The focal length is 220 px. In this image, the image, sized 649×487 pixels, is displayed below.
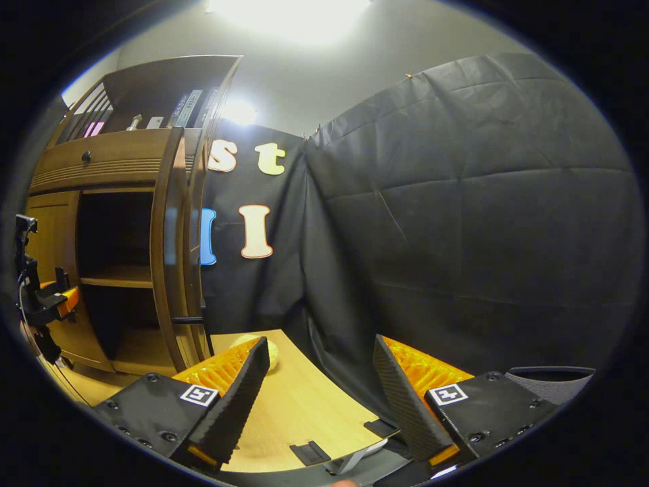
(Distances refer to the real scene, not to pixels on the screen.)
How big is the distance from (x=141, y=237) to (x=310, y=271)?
0.824 m

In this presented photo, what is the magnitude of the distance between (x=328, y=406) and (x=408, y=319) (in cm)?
40.0

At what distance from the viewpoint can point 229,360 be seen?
3.89 inches

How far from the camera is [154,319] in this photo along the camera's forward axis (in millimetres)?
628

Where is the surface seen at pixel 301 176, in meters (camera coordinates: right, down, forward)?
(-0.148, -0.484, 1.318)

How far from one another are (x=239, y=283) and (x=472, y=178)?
3.807ft

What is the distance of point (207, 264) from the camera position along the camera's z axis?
1001 mm

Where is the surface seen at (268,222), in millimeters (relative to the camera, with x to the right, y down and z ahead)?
(-322, -138, 1195)

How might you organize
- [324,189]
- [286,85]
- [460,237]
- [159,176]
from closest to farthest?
[159,176], [460,237], [324,189], [286,85]

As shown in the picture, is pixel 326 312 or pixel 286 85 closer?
pixel 326 312

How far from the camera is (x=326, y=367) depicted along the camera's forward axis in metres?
0.946

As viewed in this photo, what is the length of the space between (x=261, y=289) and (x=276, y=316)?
0.656ft

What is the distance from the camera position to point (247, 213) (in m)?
1.128

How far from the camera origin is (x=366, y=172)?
2.720 feet

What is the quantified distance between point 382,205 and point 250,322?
0.990 meters

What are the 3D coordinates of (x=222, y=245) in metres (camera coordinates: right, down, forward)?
(-0.540, 0.008, 1.056)

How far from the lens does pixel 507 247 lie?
0.392 metres

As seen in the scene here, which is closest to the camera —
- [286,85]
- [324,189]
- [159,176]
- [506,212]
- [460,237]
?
[159,176]

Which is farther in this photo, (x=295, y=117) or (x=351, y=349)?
(x=295, y=117)

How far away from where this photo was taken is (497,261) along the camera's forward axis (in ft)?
1.354

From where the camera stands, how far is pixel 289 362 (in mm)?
655

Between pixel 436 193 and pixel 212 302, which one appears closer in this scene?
pixel 436 193

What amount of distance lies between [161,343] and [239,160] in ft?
3.771
